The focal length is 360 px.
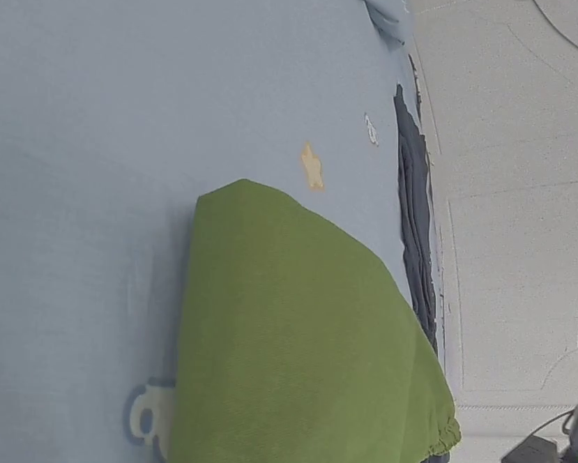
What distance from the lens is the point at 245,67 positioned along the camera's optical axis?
8.47 inches

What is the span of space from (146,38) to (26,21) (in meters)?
0.056

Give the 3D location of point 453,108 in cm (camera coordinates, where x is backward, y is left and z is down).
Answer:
(-101.6, -47.3, -36.9)

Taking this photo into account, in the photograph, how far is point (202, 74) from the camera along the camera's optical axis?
0.175 metres

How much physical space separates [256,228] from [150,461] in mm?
87

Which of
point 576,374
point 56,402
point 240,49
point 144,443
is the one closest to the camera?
point 56,402

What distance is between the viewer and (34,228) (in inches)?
3.48

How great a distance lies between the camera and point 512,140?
90.6 cm

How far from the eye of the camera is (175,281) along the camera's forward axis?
0.434ft

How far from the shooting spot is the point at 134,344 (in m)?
0.109

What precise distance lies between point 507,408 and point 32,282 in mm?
972

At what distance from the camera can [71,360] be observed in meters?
0.088

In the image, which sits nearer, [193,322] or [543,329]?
[193,322]

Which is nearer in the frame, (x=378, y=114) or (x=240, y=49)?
(x=240, y=49)

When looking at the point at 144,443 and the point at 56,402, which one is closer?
the point at 56,402

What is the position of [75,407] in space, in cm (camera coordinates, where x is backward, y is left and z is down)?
(-8.5, 6.2, 4.9)

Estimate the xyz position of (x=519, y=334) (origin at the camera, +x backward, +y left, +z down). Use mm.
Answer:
(-776, -566, 222)

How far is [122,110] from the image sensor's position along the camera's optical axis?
0.414 feet

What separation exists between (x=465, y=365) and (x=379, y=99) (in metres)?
0.660

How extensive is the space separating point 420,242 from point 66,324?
0.586 metres

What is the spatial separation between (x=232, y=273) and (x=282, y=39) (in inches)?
9.22

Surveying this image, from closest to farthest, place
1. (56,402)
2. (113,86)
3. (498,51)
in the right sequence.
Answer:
1. (56,402)
2. (113,86)
3. (498,51)

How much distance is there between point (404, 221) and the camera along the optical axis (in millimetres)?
560
